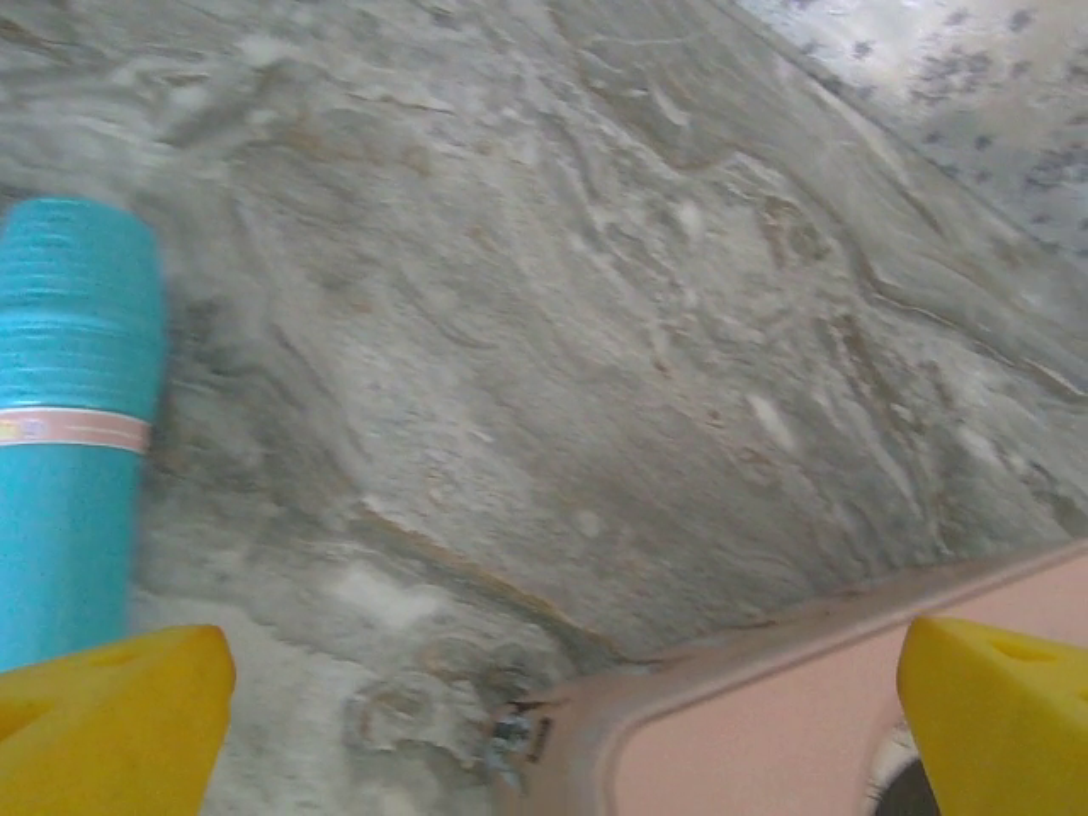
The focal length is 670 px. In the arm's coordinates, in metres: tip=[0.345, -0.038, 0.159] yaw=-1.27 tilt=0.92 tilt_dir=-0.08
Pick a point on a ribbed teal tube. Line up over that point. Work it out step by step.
Ribbed teal tube: pixel (68, 442)
Going straight down, the gripper lands at: (370, 671)
Error right in the picture ≈ -0.087 m
Error up in the picture ≈ 0.052 m
Picture right, in the arm's axes = (cos(yaw), sin(yaw)) = (cos(-1.27), sin(-1.27)) = (0.296, -0.955)
Picture up, in the arm's axes = (-sin(yaw), cos(yaw)) = (0.955, 0.296)
Move = error right × picture right + error up × picture up = -0.087 × (0.296, -0.955) + 0.052 × (0.955, 0.296) = (0.024, 0.098) m
New position = tip + move = (0.345, -0.038) + (0.024, 0.098) = (0.369, 0.060) m
Distance to move = √(0.024² + 0.098²) = 0.101 m
Already lined up (within 0.02 m)? 0.101 ≥ 0.02, so no
